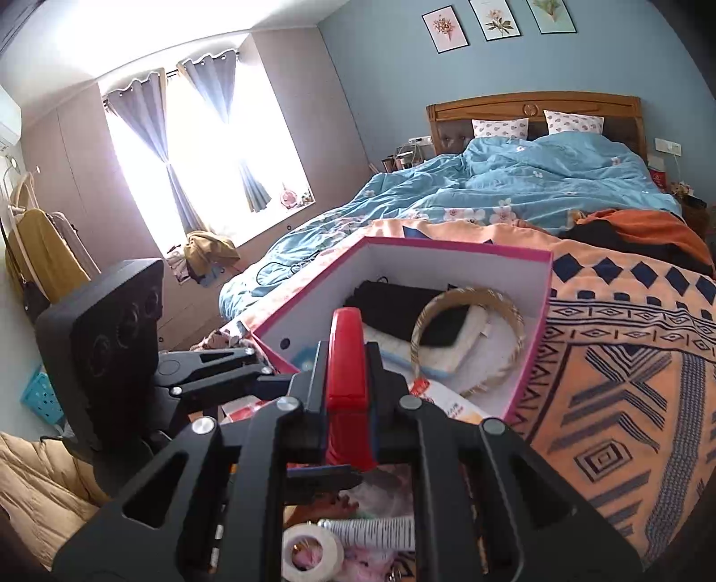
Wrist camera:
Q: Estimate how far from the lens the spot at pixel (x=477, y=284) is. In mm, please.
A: 341 millimeters
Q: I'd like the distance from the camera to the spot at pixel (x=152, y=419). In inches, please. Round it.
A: 4 inches
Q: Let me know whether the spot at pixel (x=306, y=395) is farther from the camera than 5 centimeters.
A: yes
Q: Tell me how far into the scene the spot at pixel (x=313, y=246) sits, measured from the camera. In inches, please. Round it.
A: 44 inches
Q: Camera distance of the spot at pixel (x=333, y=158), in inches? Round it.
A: 101 inches
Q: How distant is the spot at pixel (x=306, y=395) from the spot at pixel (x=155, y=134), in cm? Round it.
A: 260 centimeters
